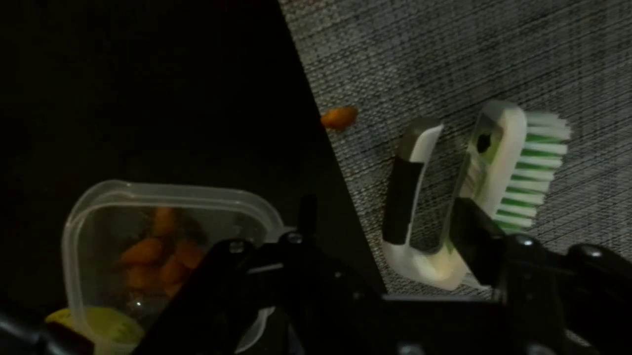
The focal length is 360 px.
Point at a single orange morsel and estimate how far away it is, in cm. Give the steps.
Pixel: (339, 118)
Endpoints: (320, 122), (356, 117)
Span in the image = sqrt((356 - 320)^2 + (122 - 117)^2) = 36 px
Actual span ≈ 1.8 cm
Depth = focal length * actual span / span in the image = 360 * 1.8 / 36 = 18.0 cm
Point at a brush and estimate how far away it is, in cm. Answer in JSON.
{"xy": [505, 162], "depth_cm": 15.9}
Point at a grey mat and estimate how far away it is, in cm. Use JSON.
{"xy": [558, 54], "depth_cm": 18.1}
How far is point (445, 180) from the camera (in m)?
0.201
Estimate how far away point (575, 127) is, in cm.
20.0
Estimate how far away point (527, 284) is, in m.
0.093
